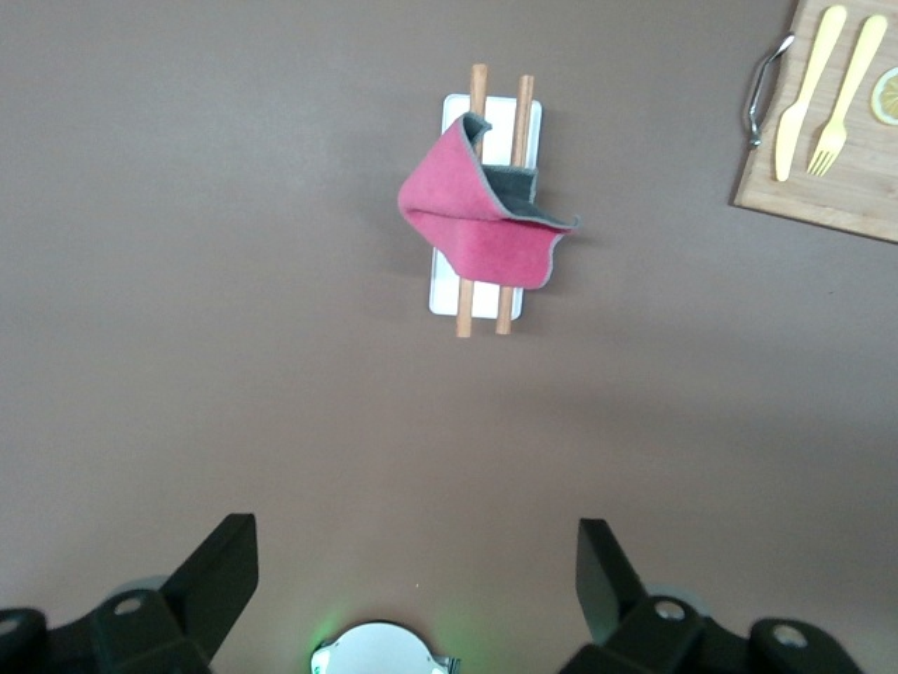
end effector to the cloth near (474, 211) axial (meters):
0.31
end effector lateral offset to the cloth near (474, 211) (meters):
right by 0.03
